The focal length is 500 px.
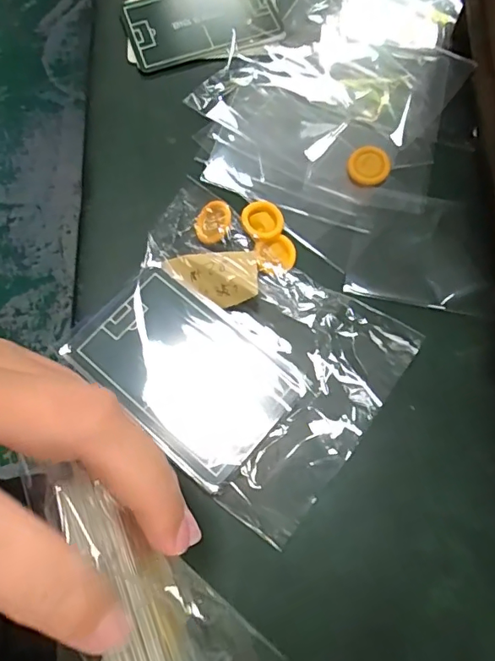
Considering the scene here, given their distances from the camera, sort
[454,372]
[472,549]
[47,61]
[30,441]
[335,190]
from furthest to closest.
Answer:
[47,61], [335,190], [454,372], [472,549], [30,441]

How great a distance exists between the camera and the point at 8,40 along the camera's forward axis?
1.333 m

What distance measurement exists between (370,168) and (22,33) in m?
1.462

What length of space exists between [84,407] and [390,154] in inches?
7.93

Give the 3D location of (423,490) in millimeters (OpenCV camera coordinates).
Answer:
(71, 65, 203)

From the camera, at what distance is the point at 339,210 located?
246 mm

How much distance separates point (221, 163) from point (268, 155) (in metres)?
0.025

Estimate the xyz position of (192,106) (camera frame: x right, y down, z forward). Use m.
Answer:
(-0.029, -0.116, 0.260)

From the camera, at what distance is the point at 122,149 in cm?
25.9

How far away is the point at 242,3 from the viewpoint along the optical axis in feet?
0.916

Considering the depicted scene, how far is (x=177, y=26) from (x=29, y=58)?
49.22 inches

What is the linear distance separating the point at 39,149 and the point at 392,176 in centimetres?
112.6

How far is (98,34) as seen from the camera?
0.285 m

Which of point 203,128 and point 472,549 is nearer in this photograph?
point 472,549

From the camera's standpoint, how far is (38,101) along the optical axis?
49.40 inches

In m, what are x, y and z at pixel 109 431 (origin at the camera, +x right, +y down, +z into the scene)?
(-0.034, 0.025, 0.125)

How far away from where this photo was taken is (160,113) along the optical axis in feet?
0.863

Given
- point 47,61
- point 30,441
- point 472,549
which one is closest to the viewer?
point 30,441

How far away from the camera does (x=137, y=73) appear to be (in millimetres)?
276

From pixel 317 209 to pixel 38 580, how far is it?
20.0 cm

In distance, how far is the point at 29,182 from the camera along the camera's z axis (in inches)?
45.57

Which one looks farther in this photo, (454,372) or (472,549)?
(454,372)

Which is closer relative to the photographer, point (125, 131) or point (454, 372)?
point (454, 372)
